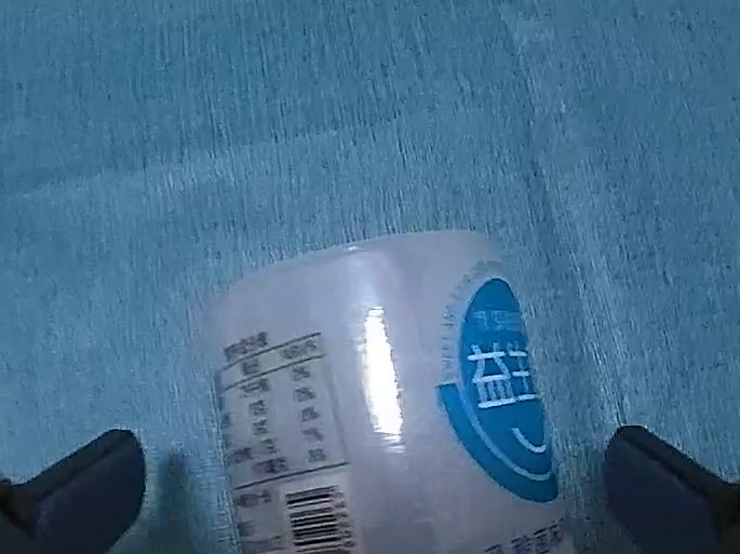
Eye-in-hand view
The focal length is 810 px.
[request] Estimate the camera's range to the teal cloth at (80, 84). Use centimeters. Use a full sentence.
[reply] The teal cloth at (80, 84) sits 20.9 cm from the camera.
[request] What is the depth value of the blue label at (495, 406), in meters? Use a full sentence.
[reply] The blue label at (495, 406) lies at roughly 0.125 m from the camera.
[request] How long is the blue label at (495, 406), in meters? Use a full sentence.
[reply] The span of the blue label at (495, 406) along its longest direction is 0.031 m.
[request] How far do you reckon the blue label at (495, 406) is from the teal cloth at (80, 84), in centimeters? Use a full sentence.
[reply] A string stretched from the blue label at (495, 406) to the teal cloth at (80, 84) would measure 14.9 cm.
